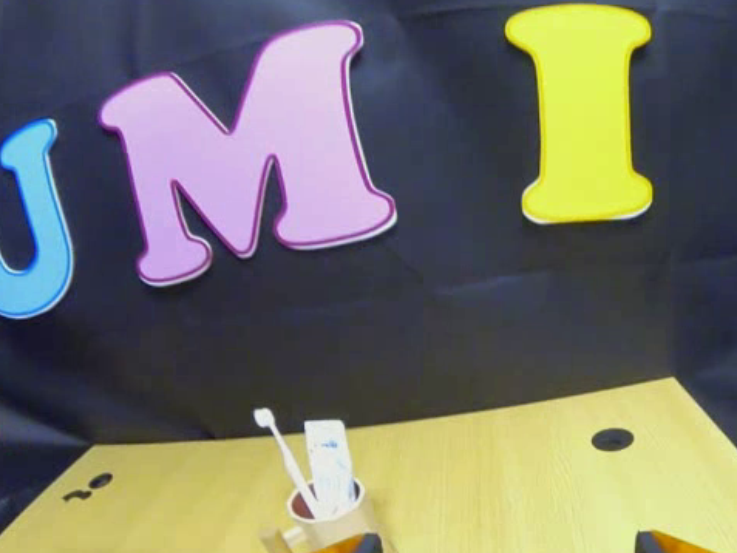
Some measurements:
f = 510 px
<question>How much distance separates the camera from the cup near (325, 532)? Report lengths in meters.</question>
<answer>Close to 0.413 m.</answer>
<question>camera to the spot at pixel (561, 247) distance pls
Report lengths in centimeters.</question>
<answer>That's 60.7 cm.</answer>
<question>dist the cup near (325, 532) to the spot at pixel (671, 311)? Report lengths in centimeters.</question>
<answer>Looks like 56.4 cm.</answer>
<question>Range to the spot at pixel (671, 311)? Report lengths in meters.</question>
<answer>About 0.611 m.</answer>
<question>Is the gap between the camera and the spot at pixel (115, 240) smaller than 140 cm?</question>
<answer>Yes.</answer>
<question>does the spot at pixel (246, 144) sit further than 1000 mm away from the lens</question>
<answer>No.</answer>
